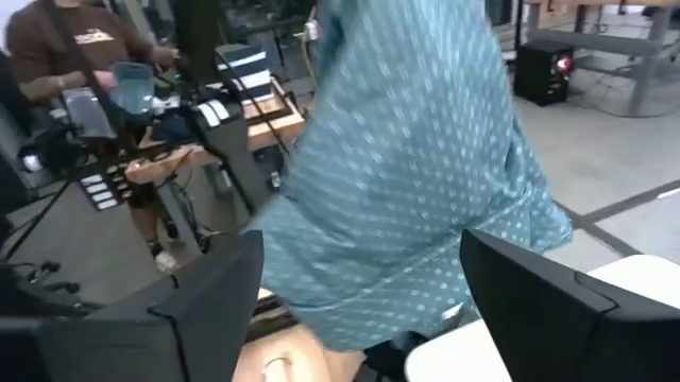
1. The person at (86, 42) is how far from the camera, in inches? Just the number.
52.4
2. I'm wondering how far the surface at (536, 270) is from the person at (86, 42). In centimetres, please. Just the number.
172.5
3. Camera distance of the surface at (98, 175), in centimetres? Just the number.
145.7
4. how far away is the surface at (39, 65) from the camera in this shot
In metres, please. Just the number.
1.358
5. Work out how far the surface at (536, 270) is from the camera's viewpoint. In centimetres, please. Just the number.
7.7
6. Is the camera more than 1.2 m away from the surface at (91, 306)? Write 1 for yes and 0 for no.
0
